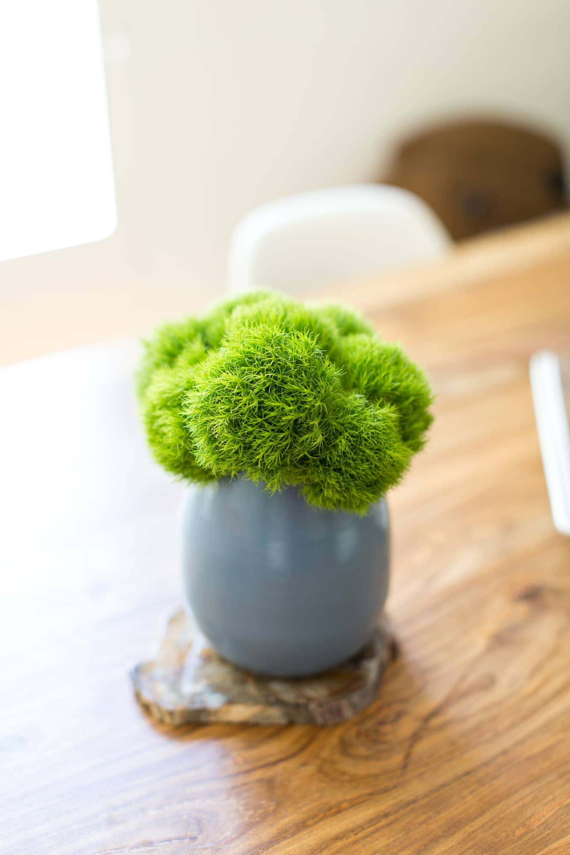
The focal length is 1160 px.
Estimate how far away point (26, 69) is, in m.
2.350
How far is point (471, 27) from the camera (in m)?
3.007
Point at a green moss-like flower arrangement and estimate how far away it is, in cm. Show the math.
Location: (284, 399)
Endpoints: (138, 376), (428, 425)
Span in the image = √((428 - 138)² + (425 - 376)²) = 294 px
Actual span ≈ 20.6 cm
Distance from the camera = focal length × actual span / span in the image = 1160 × 20.6 / 294 = 81.3 cm
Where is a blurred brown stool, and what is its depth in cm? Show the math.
Location: (482, 174)
Endpoints: (389, 169), (564, 181)
Span in the image = √((564 - 389)² + (181 - 169)²) = 175 px
Actual span ≈ 44.2 cm
Distance from the camera = focal length × actual span / span in the image = 1160 × 44.2 / 175 = 293.0 cm
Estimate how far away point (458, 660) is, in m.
0.971
